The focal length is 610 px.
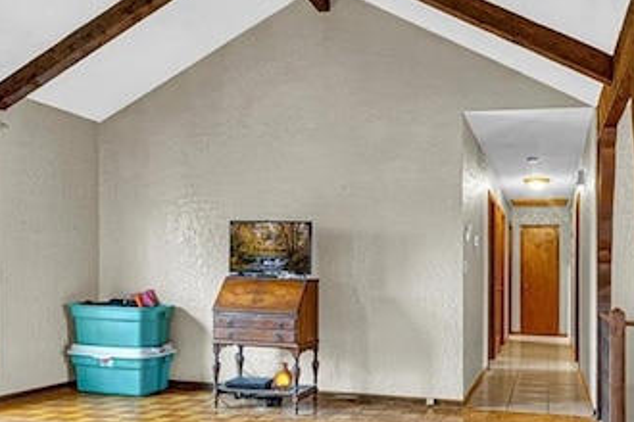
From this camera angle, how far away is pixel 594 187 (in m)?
4.80

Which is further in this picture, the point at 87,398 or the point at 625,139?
the point at 87,398

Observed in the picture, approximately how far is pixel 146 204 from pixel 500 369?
416 centimetres

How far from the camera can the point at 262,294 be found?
5041 mm

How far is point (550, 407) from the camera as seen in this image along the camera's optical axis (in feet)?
15.5

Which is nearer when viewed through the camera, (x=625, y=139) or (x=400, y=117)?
(x=625, y=139)

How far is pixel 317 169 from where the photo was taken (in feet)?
18.3

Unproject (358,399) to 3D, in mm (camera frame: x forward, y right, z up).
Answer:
(5205, 363, -1652)

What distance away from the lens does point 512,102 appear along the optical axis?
499cm

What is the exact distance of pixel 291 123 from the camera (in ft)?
18.8

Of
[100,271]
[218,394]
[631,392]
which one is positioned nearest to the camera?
[631,392]

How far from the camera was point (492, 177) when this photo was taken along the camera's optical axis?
748 centimetres

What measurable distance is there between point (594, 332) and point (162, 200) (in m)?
4.13

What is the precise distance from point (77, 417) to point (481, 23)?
4116 millimetres

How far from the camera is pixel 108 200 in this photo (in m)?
6.45

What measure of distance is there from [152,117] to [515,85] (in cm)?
341

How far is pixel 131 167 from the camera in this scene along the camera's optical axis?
6.37 m

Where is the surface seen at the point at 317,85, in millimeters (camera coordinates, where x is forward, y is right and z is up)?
(5654, 47, 1087)

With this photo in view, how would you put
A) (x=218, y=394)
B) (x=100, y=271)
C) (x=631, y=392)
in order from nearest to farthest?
(x=631, y=392), (x=218, y=394), (x=100, y=271)

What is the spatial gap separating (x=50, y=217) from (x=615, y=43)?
4899 millimetres

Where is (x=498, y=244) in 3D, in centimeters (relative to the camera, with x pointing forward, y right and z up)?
(810, 249, -45)

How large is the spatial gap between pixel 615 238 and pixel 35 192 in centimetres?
491

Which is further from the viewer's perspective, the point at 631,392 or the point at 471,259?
the point at 471,259
